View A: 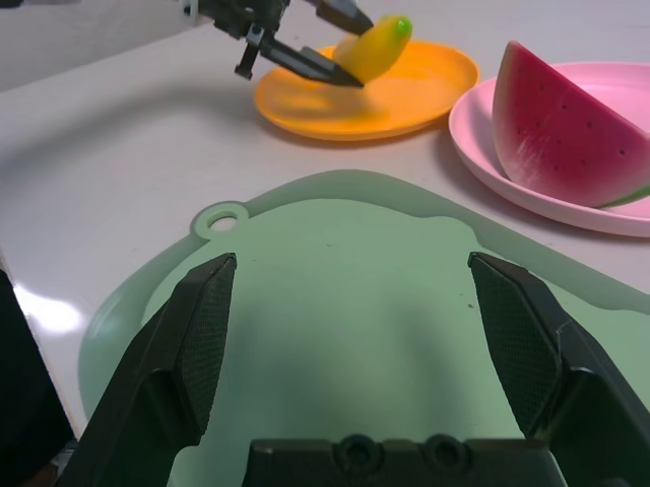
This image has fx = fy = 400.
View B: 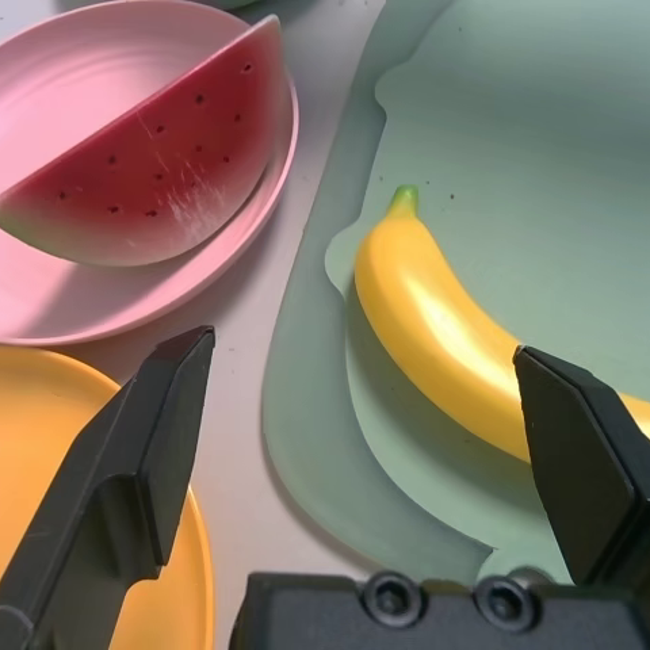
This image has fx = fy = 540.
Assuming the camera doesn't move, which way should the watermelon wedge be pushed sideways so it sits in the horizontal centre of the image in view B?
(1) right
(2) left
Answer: (1)
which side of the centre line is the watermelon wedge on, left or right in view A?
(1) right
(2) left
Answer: (1)
